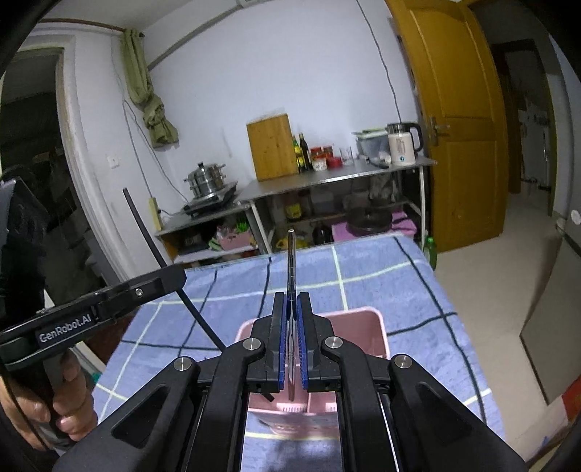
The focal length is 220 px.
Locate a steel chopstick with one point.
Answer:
(291,265)

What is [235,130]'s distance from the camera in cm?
144.9

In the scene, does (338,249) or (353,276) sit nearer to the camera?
(353,276)

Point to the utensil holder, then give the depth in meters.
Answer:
[367,327], 0.209 meters

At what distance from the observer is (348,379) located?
0.198ft

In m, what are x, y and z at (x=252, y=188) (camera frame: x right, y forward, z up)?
(-0.237, 1.421, 0.367)

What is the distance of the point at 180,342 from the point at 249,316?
0.168m

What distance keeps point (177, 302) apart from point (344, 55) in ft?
5.630

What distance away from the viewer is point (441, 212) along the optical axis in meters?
1.223

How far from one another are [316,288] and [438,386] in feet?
1.351

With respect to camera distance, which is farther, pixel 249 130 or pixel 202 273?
pixel 249 130

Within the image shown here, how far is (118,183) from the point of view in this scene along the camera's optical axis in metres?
1.052

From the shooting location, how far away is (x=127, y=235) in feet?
3.643

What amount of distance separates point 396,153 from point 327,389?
1253 millimetres

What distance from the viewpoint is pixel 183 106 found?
1354 mm

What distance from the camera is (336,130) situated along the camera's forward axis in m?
1.387

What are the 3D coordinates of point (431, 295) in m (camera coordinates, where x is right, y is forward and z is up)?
(0.255, 0.334, -0.090)

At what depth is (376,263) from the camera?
46.5cm

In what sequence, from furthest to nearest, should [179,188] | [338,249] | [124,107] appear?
1. [179,188]
2. [124,107]
3. [338,249]
